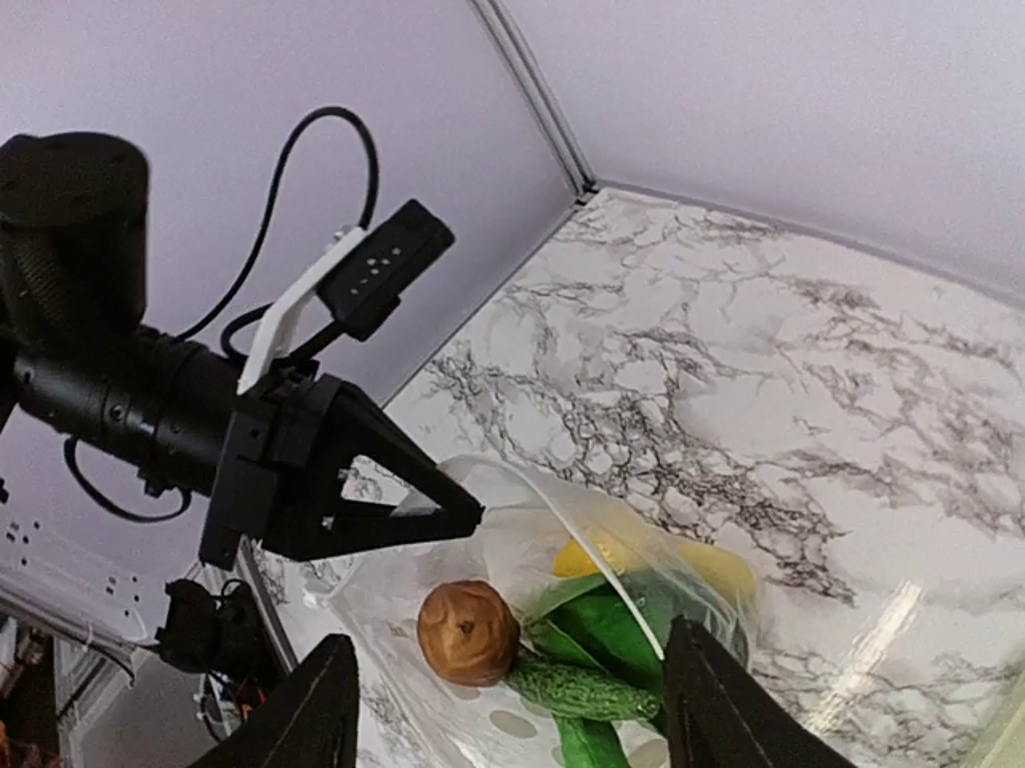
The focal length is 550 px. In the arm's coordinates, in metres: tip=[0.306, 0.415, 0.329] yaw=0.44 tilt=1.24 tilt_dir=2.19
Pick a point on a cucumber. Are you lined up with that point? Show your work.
Cucumber: at (574, 692)
Going straight down, the gripper lands at: (710, 737)
Offset right in the picture ~ -0.045 m
Offset up in the picture ~ 0.024 m
Picture right, in the arm's axes = (cos(yaw), sin(yaw)) = (cos(0.44), sin(0.44)) = (0.905, 0.426)
Picture up, in the arm's axes = (-sin(yaw), cos(yaw)) = (-0.426, 0.905)
Move = offset right * picture right + offset up * picture up = -0.045 * (0.905, 0.426) + 0.024 * (-0.426, 0.905) = (-0.051, 0.003) m
Target = tip + move = (0.306, 0.415) + (-0.051, 0.003) = (0.255, 0.418) m
Distance to move = sqrt((-0.051)**2 + 0.003**2) = 0.051 m
Lined up (within 0.02 m)? 0.051 >= 0.02, so no
